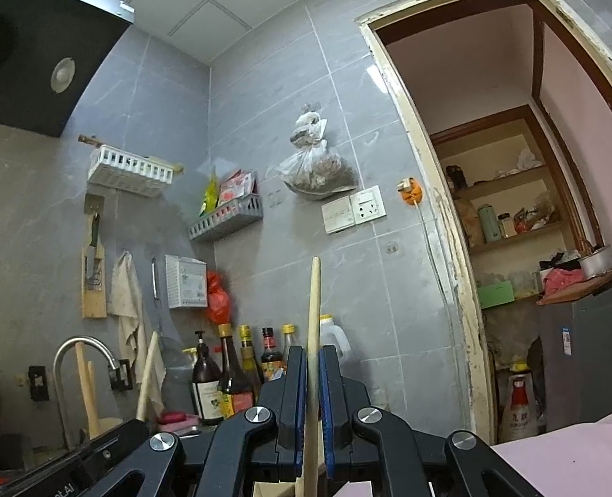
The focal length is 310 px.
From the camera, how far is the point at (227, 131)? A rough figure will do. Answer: 115 centimetres.
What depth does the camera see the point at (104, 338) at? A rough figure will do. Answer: 64 centimetres.
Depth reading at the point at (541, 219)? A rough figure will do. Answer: 152 centimetres.
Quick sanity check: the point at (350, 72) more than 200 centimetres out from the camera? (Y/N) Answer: N.
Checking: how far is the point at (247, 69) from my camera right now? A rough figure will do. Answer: 117 centimetres.
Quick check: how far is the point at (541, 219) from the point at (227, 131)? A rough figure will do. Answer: 185 centimetres.
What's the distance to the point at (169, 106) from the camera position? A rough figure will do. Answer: 106 centimetres.
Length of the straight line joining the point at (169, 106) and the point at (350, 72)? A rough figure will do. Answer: 71 centimetres.
